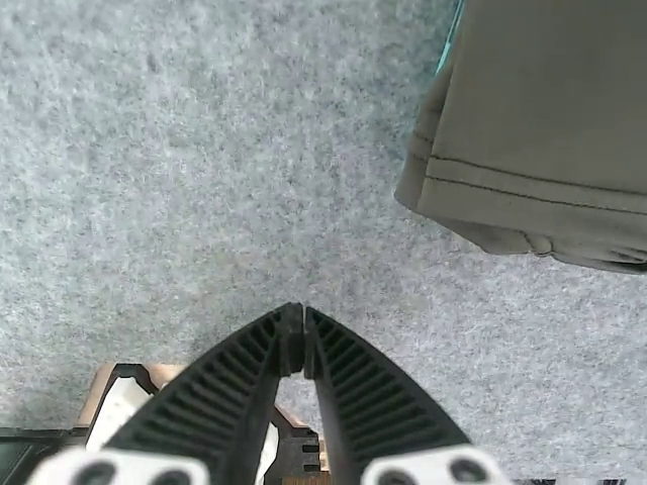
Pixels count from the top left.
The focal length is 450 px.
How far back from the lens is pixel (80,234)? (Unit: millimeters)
From where the picture was taken, pixel (80,234) is about 221 mm away.
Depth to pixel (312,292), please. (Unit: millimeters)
The distance between the lens and pixel (312,292) is 231 mm.
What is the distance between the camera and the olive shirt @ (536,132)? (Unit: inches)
The range from the camera to the olive shirt @ (536,132) is 5.8 in.
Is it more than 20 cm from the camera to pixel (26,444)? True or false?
True.
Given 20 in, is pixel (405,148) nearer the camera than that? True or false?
True.
